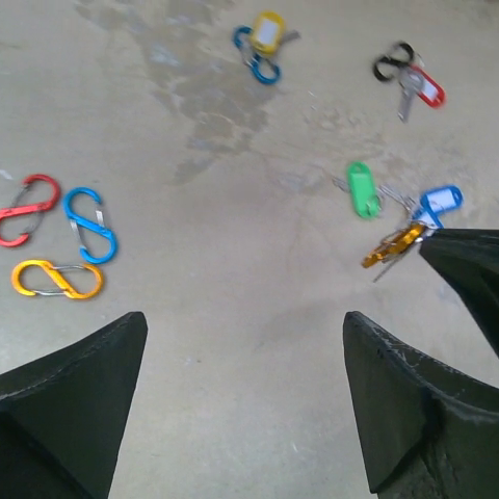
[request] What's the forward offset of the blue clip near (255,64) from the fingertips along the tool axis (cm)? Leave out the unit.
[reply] 24.2
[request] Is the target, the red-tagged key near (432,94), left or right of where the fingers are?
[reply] right
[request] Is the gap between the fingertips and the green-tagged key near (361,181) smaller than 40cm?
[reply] yes
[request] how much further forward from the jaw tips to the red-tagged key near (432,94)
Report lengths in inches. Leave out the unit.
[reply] 11.1
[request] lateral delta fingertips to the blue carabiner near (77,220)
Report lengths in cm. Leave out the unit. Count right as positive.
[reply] -11.3
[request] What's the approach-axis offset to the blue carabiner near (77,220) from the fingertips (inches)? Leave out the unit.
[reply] 4.3
